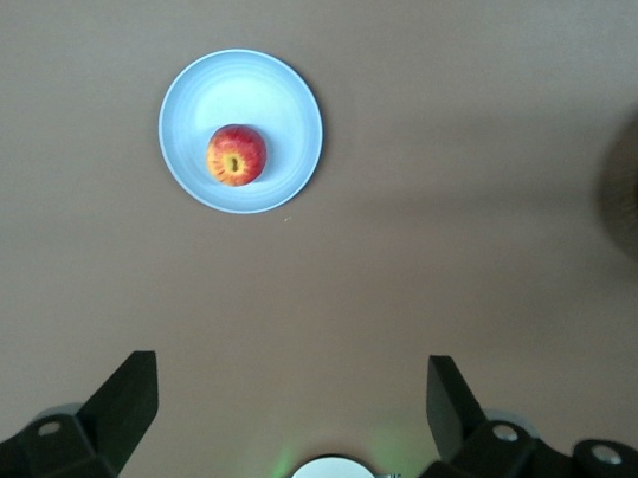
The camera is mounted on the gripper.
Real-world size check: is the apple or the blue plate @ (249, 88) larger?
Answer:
The blue plate.
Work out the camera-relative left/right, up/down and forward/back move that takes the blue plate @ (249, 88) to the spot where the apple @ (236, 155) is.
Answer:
Left: 9 mm; down: 86 mm; back: 36 mm.
